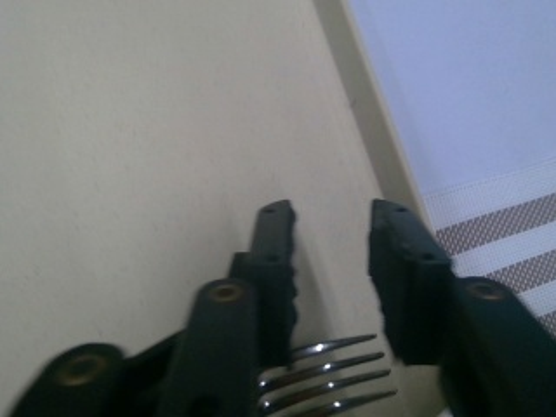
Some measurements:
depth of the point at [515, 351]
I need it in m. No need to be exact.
Approx. 0.05 meters.

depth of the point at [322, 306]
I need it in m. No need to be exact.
Approx. 0.13 meters.

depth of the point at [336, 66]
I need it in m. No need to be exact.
Approx. 0.15 meters.

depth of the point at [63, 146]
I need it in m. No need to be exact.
Approx. 0.13 meters.

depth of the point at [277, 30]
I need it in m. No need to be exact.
Approx. 0.15 meters.

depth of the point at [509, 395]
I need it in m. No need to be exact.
Approx. 0.05 meters.

